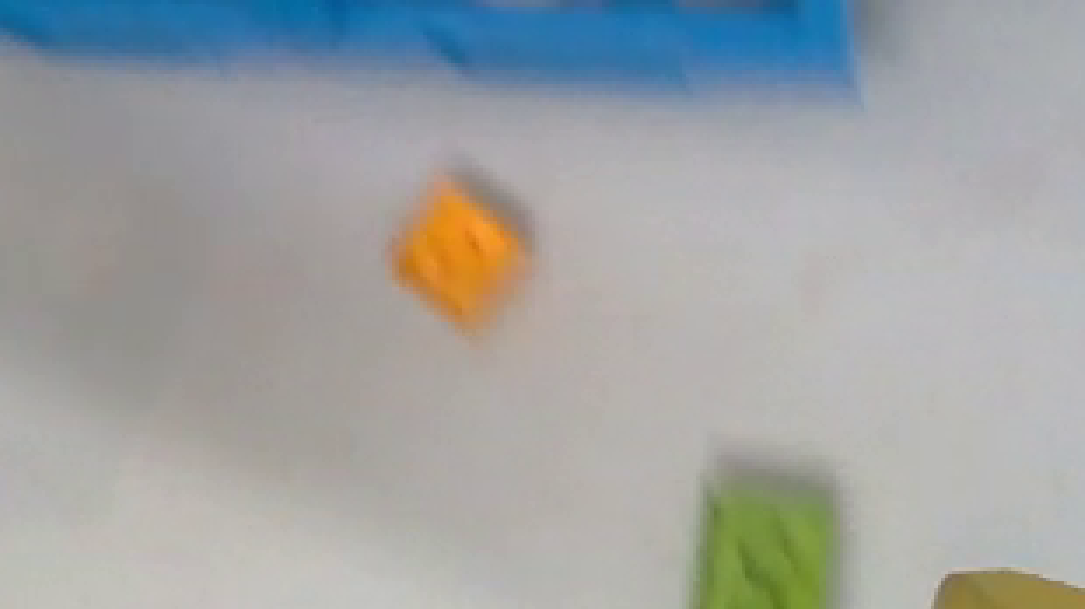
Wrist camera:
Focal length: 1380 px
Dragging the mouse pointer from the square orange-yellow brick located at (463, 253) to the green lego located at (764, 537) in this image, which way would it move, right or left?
right
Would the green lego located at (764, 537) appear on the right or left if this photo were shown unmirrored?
right
